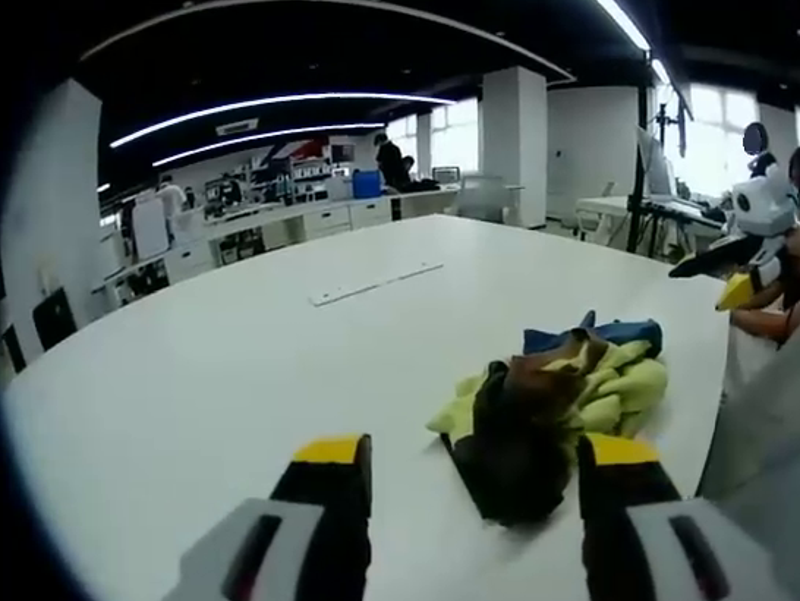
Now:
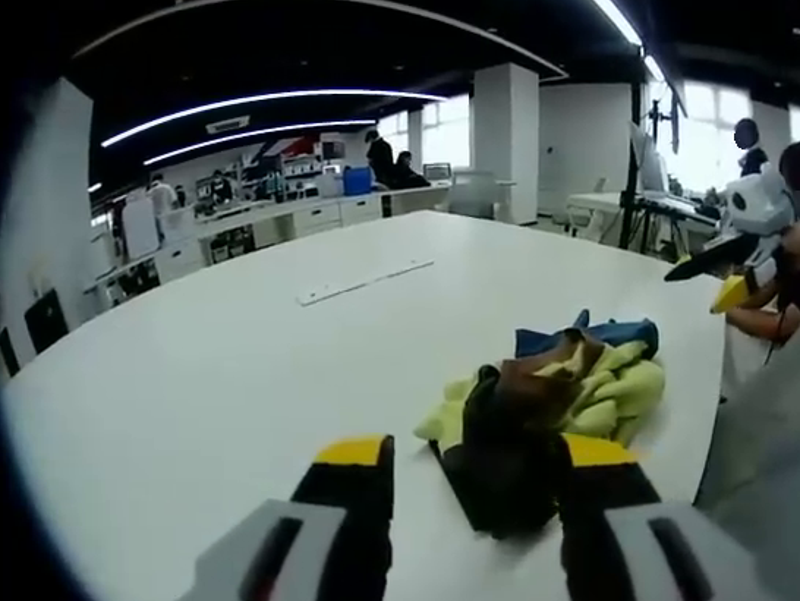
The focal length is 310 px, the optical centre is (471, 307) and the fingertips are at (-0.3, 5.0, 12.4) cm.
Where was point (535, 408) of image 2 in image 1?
[542, 402]
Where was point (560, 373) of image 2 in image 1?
[566, 368]
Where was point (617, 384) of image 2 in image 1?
[621, 381]
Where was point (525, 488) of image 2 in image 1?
[530, 479]
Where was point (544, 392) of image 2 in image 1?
[550, 386]
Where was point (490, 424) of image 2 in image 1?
[499, 418]
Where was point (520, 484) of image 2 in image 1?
[528, 473]
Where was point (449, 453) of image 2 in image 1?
[459, 445]
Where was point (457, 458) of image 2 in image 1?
[468, 450]
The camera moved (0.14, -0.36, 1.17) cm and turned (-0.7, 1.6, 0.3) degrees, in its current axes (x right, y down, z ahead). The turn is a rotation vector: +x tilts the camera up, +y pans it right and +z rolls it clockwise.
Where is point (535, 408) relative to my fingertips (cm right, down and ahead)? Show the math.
Same point in image 1: (542, 402)
Lens distortion: small
Without the rotation = (542, 402) rotated by (0.7, -1.6, -0.3) degrees = (533, 397)
Parallax in y = 397 - 408 = -11 px
Pixels from centre = 397 - 307 = 90 px
Depth = (focal length * move down - pixels from centre * move ahead) / parallax = (310 * (-0.36) - 90 * 1.17) / (-11) = (-111.6 - 105.3) / (-11) = -216.9 / (-11) = 19.7 cm
Right of the camera ~ 4.3 cm
Down from the camera ~ 6.8 cm
Offset = (right, down, depth) - fingertips = (4.3, 6.8, 19.7) - (-0.3, 5.0, 12.4) = (4.6, 1.8, 7.3) cm
If I closed now, would that point be between the fingertips? no
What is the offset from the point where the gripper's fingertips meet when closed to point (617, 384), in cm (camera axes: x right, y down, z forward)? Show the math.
Same point in image 1: (621, 381)
Lens distortion: too large to triangulate
Depth by eye ~ 22.4 cm
Right of the camera ~ 11.8 cm
Down from the camera ~ 6.3 cm
Offset = (right, down, depth) - fingertips = (11.8, 6.3, 22.4) - (-0.3, 5.0, 12.4) = (12.1, 1.3, 10.0) cm
If I closed now, would that point be between the fingertips? no
